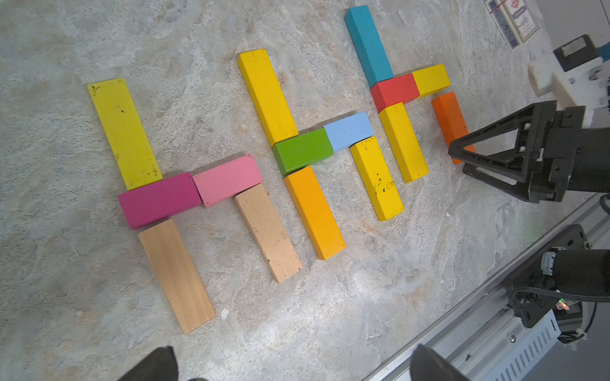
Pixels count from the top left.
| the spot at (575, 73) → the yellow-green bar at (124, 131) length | 45 centimetres |
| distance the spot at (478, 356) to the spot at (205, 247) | 35 centimetres |
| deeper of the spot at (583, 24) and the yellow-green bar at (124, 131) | the spot at (583, 24) |
